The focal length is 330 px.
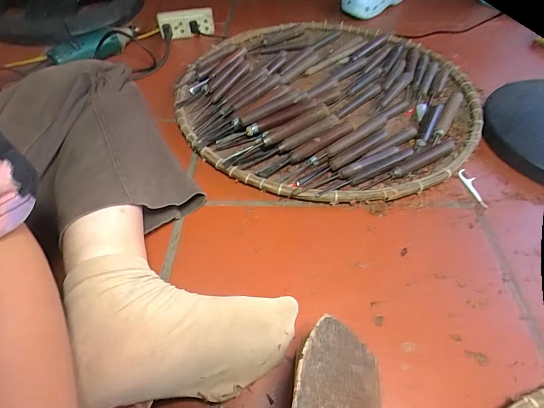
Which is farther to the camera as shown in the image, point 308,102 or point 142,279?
point 308,102

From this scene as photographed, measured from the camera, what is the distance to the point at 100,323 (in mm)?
247

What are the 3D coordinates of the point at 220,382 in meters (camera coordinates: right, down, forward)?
(-0.046, 0.157, 0.290)

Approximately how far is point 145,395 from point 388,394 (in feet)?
0.719

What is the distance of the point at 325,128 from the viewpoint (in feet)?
1.677

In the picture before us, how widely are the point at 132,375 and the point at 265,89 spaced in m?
0.472

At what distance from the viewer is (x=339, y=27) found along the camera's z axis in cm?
77.0

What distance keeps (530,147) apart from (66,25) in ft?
3.290

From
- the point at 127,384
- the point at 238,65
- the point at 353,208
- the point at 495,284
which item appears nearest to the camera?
the point at 127,384

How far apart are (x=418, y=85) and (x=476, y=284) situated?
0.404m

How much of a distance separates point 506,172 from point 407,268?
24.8 centimetres

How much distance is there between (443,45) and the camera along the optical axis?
0.708 meters

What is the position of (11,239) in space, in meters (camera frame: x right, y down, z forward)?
(-0.153, 0.021, 0.193)

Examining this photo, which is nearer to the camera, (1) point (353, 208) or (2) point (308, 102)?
(1) point (353, 208)

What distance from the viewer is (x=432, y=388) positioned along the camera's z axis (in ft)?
1.041

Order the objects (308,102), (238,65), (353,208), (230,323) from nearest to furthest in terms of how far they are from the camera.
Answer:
(230,323) → (353,208) → (308,102) → (238,65)

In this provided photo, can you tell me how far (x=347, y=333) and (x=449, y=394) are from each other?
14.6cm

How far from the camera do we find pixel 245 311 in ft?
1.022

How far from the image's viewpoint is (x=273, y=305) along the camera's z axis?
33.7 cm

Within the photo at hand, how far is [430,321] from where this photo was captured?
35.8cm

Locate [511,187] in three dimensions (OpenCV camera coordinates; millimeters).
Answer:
(347, -24, 476)

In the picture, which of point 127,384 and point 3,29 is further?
point 3,29

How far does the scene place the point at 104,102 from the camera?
411 mm
